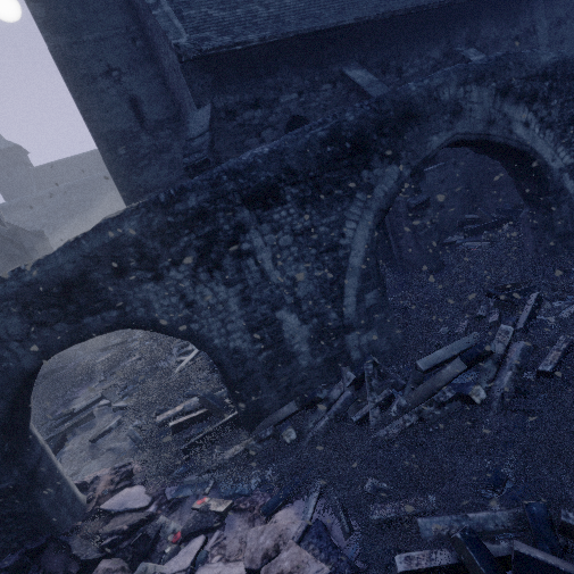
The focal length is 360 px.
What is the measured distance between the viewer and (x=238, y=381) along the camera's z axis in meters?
6.04

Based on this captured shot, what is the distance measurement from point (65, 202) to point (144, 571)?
109 ft

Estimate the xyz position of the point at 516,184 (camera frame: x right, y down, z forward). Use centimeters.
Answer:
(533, -238, 792)

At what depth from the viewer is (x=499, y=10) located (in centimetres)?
1149

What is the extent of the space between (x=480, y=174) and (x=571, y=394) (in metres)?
9.70

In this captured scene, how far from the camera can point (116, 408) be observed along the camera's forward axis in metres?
9.69

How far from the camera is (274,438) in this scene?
577 centimetres

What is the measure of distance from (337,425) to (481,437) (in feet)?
6.71

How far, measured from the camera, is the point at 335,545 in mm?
4238

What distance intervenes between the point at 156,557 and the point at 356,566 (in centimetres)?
280

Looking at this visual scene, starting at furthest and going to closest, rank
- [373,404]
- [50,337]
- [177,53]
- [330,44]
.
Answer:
[330,44] → [177,53] → [373,404] → [50,337]

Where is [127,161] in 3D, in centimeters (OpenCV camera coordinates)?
(-447, -357, 1056)

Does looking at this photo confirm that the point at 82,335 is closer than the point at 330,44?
Yes

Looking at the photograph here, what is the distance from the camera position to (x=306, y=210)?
19.3 feet

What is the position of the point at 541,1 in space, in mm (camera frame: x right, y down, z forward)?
(9283, -10402, 12105)

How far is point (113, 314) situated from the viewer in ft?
17.5

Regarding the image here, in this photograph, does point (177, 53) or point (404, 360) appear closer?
point (404, 360)

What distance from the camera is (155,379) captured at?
10.5 metres

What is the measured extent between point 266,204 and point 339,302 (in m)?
2.14

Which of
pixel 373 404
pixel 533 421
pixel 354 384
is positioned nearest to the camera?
pixel 533 421

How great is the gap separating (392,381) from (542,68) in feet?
22.2

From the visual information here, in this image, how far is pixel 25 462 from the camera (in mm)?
5591
